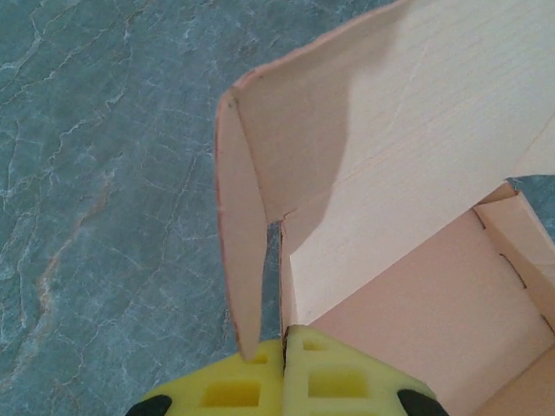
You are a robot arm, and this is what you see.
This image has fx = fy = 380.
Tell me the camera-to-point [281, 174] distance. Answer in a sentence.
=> Along the camera's viewing axis, point [281, 174] is 3.0 in out.
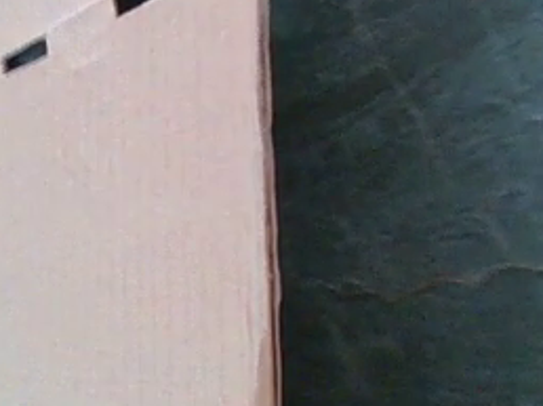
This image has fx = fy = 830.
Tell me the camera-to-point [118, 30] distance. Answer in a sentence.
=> Along the camera's viewing axis, point [118, 30] is 6.3 in out.
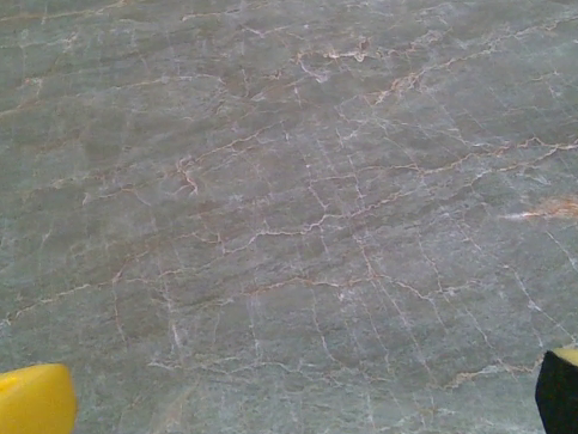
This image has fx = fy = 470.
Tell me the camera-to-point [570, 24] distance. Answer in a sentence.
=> Along the camera's viewing axis, point [570, 24] is 9.5 in out.
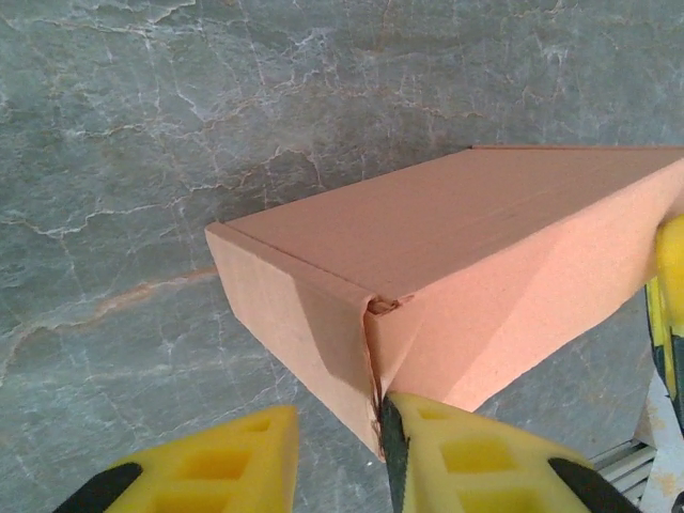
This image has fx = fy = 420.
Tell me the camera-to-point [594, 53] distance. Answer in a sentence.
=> Along the camera's viewing axis, point [594, 53] is 10.7 in out.
